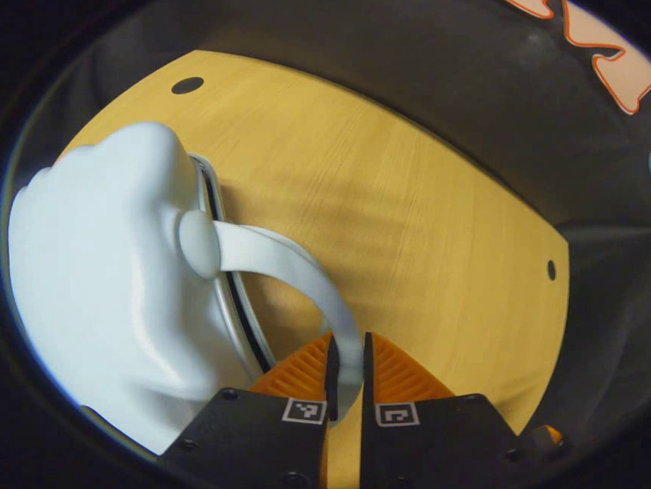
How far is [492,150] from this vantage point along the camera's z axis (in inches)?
13.12

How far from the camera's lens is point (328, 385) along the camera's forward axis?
0.09m

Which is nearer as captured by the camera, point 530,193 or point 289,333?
point 289,333

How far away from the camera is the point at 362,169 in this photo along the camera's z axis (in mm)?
314

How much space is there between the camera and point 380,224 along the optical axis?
0.30 meters

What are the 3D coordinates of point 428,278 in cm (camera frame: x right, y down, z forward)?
(13.4, 5.2, 29.7)

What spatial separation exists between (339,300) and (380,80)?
0.38m

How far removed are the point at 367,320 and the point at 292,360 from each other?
0.17m

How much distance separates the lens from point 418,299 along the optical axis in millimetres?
286

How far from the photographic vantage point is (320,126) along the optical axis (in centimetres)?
31.7

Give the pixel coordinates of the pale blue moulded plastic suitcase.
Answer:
(103, 281)

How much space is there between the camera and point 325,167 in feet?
0.98

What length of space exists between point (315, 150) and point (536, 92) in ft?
1.11

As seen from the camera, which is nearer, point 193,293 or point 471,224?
point 193,293

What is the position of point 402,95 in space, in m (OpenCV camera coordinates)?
(0.116, -0.278, 0.314)

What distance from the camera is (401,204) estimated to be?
31.4 centimetres

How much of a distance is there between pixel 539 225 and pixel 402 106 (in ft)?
1.45

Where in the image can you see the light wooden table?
[407, 212]

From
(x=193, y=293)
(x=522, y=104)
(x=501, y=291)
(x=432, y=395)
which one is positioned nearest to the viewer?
(x=432, y=395)
